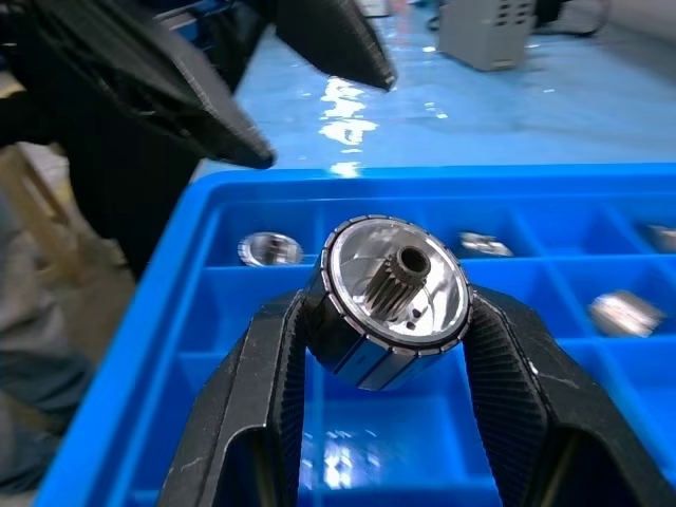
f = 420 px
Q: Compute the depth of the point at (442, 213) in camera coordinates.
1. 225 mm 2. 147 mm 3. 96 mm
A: 1
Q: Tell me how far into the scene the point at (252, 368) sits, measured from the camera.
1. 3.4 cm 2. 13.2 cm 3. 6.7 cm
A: 3
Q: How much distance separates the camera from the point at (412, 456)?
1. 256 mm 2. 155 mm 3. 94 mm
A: 2
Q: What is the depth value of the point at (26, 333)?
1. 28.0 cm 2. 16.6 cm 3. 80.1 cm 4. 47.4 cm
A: 3
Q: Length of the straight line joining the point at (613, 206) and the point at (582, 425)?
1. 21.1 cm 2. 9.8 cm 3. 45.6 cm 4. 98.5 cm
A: 1
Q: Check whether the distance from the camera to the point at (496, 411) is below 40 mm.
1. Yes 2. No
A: 2
